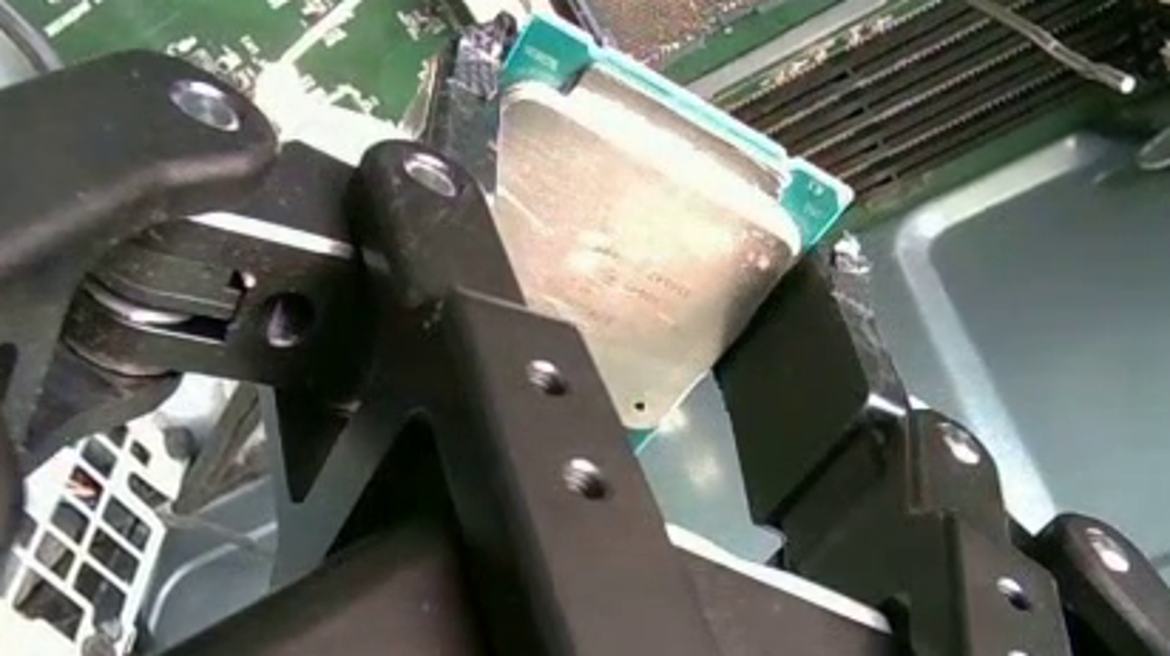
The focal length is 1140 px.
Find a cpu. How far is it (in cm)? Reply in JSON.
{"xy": [648, 225], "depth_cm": 12.5}
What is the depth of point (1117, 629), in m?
0.098
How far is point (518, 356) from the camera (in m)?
0.079
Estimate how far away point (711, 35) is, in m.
0.255
